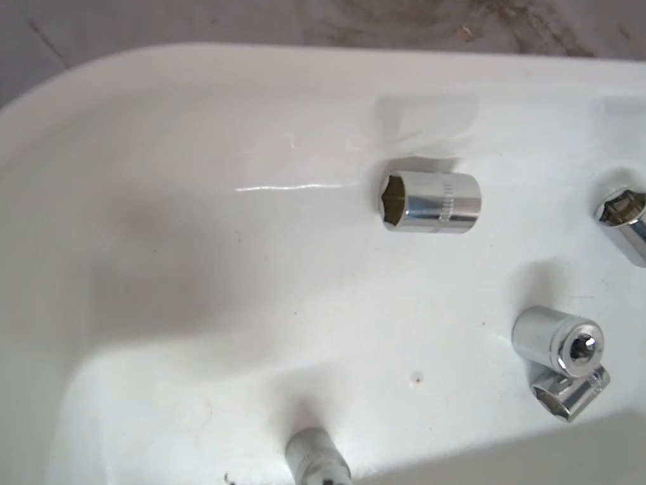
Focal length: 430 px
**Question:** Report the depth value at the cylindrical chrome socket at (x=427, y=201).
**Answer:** It's roughly 12.3 centimetres from the lens.

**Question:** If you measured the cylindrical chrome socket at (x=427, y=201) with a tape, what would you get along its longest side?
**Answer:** 3.0 centimetres.

